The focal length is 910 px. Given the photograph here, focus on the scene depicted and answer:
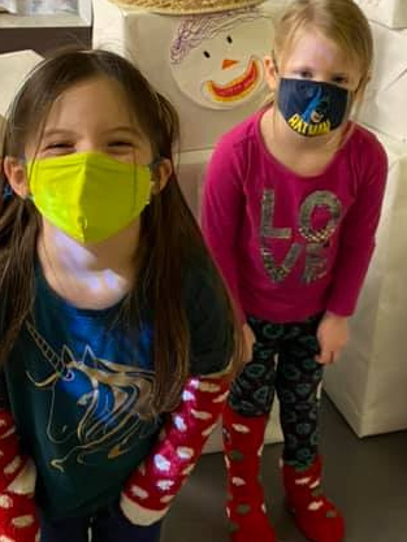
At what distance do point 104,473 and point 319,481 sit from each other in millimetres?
638

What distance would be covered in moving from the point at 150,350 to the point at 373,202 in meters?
0.52

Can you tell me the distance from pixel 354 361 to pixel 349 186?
1.85 feet

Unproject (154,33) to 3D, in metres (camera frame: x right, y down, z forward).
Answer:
(-0.08, -0.40, 1.49)

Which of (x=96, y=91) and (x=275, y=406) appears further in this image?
(x=275, y=406)

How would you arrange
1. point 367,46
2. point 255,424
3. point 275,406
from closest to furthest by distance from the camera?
point 367,46 → point 255,424 → point 275,406

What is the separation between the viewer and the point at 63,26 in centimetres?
443

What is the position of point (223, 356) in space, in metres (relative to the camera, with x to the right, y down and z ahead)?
(0.02, 0.10, 1.06)

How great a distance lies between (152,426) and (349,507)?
72cm

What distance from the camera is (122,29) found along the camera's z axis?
1.48 m

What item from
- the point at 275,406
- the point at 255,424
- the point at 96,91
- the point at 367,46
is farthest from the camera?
the point at 275,406

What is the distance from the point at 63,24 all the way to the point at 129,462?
12.7 feet

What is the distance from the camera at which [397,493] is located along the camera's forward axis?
1723mm

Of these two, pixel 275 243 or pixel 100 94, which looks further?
pixel 275 243

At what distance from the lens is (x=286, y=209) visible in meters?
1.34

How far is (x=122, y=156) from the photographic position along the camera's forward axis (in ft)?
2.95

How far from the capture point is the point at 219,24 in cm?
152

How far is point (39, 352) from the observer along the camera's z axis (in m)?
1.00

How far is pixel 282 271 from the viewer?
1387 mm

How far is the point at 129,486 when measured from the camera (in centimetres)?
113

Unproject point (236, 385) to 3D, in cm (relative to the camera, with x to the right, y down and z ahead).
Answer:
(5, 19, 152)

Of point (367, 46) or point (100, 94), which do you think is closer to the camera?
point (100, 94)

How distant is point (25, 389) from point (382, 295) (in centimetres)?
86
